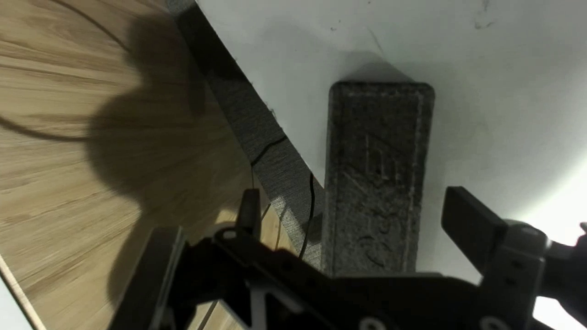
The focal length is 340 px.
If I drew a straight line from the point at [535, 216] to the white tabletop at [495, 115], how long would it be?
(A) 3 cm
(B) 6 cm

B

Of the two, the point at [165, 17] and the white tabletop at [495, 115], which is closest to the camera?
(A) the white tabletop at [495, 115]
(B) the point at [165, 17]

A

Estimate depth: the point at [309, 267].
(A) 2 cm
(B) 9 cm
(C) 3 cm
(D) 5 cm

B

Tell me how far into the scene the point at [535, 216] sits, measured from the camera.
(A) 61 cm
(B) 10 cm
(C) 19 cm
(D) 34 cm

C

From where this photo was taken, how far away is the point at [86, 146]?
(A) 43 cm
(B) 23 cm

A

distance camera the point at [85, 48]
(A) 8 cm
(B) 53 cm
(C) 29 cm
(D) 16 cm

B

